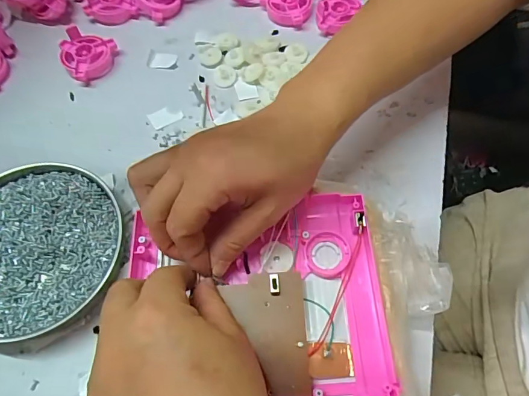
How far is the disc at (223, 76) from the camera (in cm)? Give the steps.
Edges: (224, 64), (224, 88)
Real size ≈ 2.3 cm
Size in the image = 88 - 64 = 24 px
Focal length ≈ 410 px
Depth = focal length × real size / size in the image = 410 × 2.3 / 24 = 39.3 cm
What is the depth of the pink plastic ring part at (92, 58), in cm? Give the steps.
Edges: (58, 45), (113, 65)
Real size ≈ 5.8 cm
Size in the image = √((113 - 58)² + (65 - 45)²) = 59 px
Depth = focal length × real size / size in the image = 410 × 5.8 / 59 = 40.3 cm
